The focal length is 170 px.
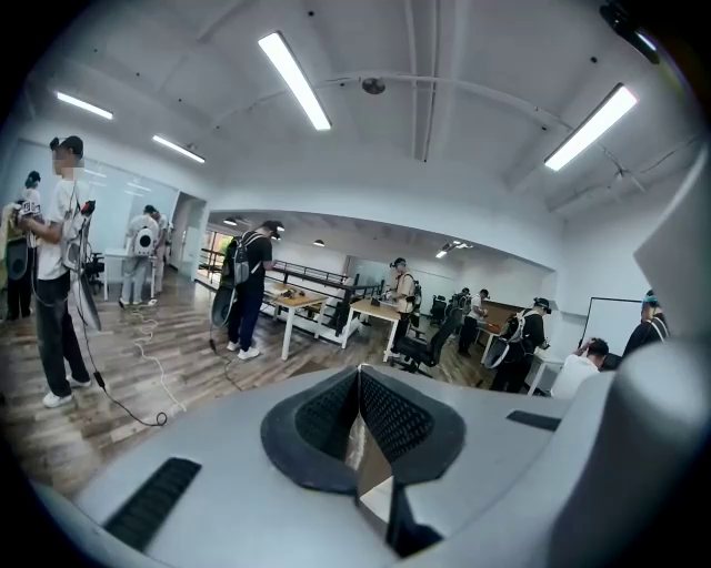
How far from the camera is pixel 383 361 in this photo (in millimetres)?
2447

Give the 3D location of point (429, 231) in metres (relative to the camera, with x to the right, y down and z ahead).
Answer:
(1.111, -0.800, 2.369)

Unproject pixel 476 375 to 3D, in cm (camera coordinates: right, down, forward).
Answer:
(211.1, 162.7, 236.6)

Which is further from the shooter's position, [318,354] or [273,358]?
[318,354]

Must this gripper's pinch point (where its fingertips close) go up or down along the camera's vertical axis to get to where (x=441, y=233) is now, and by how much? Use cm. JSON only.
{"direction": "up", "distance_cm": 81.7}

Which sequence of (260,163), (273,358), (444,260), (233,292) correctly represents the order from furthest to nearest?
(444,260) → (260,163) → (273,358) → (233,292)

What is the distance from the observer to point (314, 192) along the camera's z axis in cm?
280.2

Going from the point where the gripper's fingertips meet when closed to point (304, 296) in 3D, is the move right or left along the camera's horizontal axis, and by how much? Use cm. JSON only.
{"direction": "left", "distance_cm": 73.0}

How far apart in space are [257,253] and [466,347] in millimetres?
4604

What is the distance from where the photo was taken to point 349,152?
260.4 centimetres

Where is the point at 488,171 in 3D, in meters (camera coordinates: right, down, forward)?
(2.203, -1.883, 2.048)

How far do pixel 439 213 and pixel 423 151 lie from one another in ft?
3.409

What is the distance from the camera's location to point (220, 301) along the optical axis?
1450 mm

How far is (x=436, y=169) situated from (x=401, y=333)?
111.43 inches

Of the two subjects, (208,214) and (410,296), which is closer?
(410,296)

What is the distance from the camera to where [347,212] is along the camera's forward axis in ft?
8.750

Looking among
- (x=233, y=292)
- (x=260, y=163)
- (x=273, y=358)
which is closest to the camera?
(x=233, y=292)

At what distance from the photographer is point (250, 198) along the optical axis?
3182mm

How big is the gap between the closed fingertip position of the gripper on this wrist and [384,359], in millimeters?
2632

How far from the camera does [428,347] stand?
6.510ft

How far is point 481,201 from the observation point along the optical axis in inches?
84.90

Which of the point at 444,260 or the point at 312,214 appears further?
the point at 444,260

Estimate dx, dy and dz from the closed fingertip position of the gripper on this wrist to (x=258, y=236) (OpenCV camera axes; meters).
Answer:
(-0.993, -0.526, 1.403)

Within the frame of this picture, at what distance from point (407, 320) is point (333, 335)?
50.32 inches

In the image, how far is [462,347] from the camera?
140.38 inches

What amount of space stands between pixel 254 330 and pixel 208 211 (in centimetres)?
383.6

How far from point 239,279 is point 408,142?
121.87 inches
